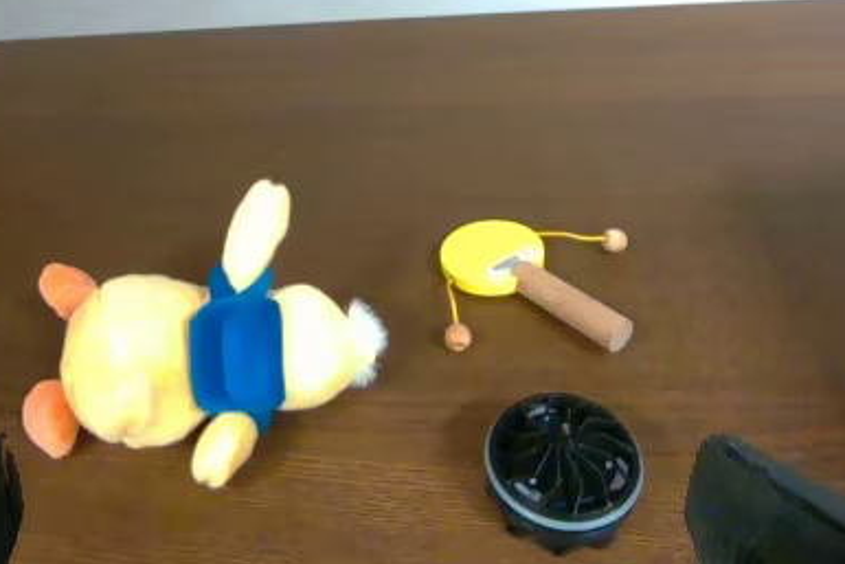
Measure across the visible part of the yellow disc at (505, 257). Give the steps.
True size ≈ 4.9 cm
Edge pixels: (440, 257), (543, 257)
Size in pixels = 543 - 440 = 103 px
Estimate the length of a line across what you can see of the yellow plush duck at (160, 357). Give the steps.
True size ≈ 11.7 cm
Edge pixels: (39, 442), (271, 281)
Size in pixels = sqrt((271 - 39)^2 + (442 - 281)^2) = 282 px
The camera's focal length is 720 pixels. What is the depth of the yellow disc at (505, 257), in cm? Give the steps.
Depth = focal length * true size / size in pixels = 720 * 4.9 / 103 = 34.3 cm
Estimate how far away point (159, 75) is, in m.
0.587
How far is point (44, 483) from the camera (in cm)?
28.5
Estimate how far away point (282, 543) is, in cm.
25.2
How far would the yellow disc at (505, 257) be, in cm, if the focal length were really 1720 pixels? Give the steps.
Depth = focal length * true size / size in pixels = 1720 * 4.9 / 103 = 81.8 cm
